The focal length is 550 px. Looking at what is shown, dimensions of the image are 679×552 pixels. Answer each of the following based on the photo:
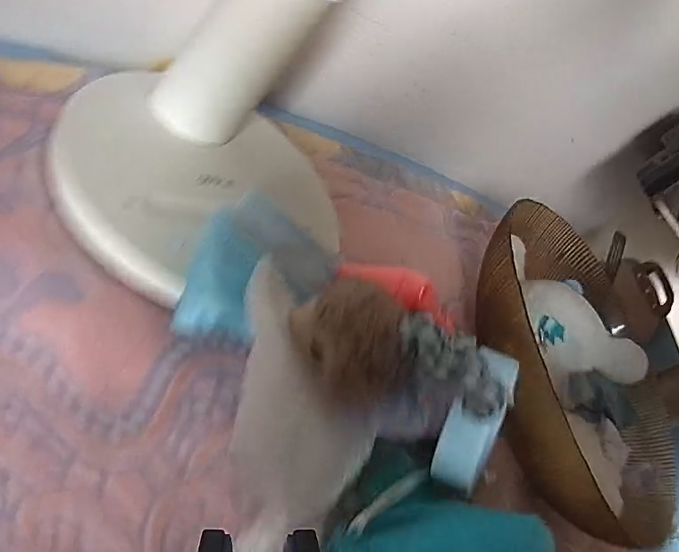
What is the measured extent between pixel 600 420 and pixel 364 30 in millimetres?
323

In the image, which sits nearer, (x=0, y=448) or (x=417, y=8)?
(x=0, y=448)

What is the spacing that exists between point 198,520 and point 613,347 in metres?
0.277

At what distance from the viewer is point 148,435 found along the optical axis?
0.177 metres

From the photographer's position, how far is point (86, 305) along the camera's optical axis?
0.185m

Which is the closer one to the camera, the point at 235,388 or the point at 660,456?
the point at 235,388

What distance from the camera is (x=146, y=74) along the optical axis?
26.9cm

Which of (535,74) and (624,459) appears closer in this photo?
(624,459)

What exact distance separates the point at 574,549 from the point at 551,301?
18.5cm

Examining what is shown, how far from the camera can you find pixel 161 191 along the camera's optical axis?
22.6 cm

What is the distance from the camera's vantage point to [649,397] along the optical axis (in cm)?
43.7

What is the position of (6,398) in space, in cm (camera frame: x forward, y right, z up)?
(14.8, -10.5, -3.5)

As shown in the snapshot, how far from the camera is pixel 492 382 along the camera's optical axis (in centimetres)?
20.8

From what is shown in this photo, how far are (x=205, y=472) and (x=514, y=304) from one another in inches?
7.59

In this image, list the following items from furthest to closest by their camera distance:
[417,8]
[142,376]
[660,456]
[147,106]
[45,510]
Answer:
1. [660,456]
2. [417,8]
3. [147,106]
4. [142,376]
5. [45,510]

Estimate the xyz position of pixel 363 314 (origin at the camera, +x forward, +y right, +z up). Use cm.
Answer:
(18.4, 0.8, -1.3)

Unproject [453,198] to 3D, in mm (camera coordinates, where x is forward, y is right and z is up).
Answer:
(480, 101, 71)

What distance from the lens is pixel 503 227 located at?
1.103 feet

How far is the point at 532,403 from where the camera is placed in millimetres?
280

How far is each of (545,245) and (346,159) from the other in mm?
179

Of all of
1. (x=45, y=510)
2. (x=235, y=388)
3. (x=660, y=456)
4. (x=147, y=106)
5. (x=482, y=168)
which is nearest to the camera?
(x=45, y=510)

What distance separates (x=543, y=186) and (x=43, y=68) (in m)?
0.496

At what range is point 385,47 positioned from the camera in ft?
1.179
